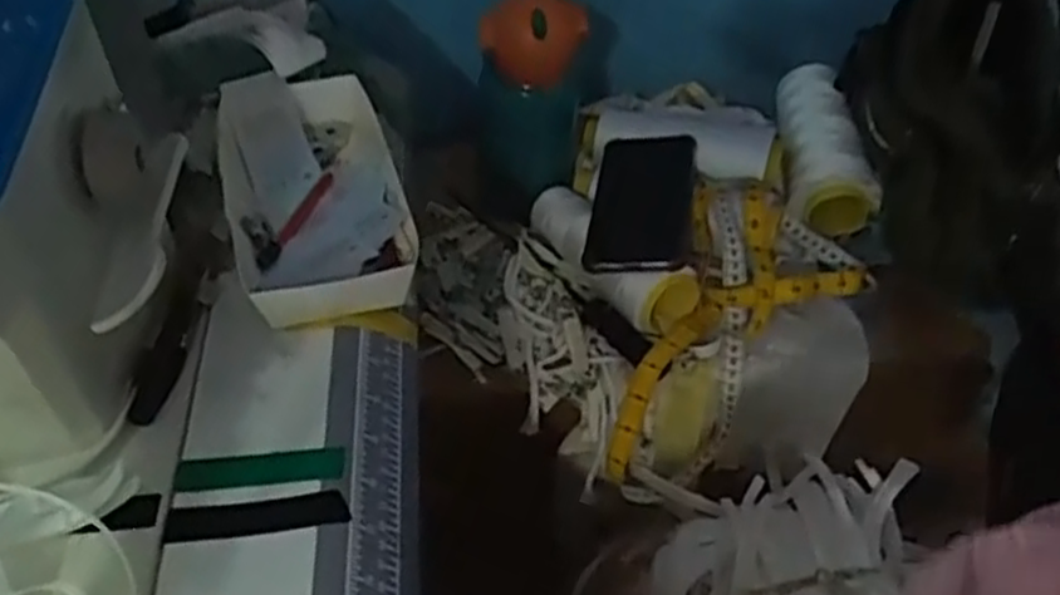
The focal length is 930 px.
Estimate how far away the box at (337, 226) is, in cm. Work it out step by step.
Endpoints: (320, 78), (320, 322)
Real size ≈ 14.3 cm
Size in the image = 322 - 78 = 244 px
Distance = focal length × real size / size in the image = 930 × 14.3 / 244 = 54.5 cm
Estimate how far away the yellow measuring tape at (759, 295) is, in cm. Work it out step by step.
Endpoints: (606, 474), (862, 266)
Real size ≈ 25.4 cm
Size in the image = √((862 - 606)² + (474 - 266)²) = 330 px
Distance = focal length × real size / size in the image = 930 × 25.4 / 330 = 71.6 cm
